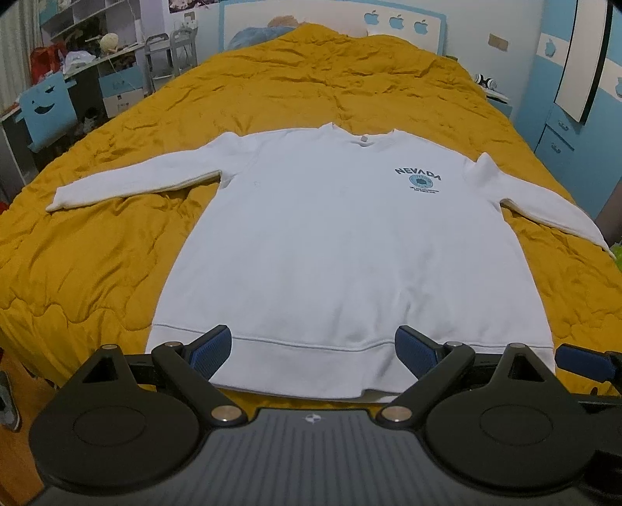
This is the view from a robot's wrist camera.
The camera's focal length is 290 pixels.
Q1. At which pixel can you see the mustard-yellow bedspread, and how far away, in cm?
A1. (97, 249), 34.9 centimeters

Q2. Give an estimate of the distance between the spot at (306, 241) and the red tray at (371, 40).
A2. I'd need a view that shows the red tray, and this one doesn't.

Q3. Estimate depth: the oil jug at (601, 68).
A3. I don't see the oil jug anywhere in the frame.

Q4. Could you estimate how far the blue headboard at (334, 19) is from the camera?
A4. Approx. 144.3 centimeters

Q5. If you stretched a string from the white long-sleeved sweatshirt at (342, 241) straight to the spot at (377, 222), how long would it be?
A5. Approx. 7.3 centimeters

